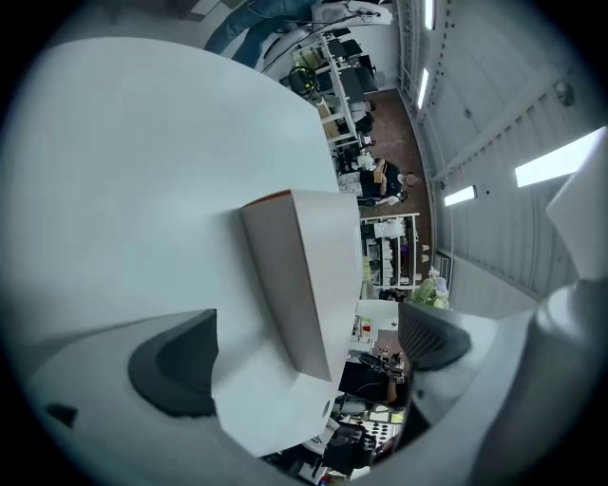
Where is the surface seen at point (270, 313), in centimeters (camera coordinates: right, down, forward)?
(-3.9, 7.7, 14.1)

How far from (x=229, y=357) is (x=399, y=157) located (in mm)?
5069

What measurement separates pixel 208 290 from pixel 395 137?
535.0cm

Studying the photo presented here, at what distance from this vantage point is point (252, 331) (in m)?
0.116

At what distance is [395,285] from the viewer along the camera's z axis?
354.5 centimetres

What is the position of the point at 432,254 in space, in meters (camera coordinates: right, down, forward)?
(3.708, 0.394, 3.408)

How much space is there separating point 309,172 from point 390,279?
4.280 meters

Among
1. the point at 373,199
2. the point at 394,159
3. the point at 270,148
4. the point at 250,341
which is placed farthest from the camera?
the point at 394,159

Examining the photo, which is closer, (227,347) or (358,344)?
(227,347)

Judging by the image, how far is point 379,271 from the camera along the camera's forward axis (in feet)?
12.148

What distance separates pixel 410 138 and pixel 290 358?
5.491 metres

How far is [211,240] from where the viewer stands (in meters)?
0.093

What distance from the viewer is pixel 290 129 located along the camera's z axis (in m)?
0.199

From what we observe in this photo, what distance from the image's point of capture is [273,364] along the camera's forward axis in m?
0.133

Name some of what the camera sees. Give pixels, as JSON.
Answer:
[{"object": "folder", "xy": [304, 275]}]

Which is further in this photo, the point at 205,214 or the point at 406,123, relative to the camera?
the point at 406,123

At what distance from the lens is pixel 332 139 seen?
6.496 feet

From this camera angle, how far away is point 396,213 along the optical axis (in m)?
3.662
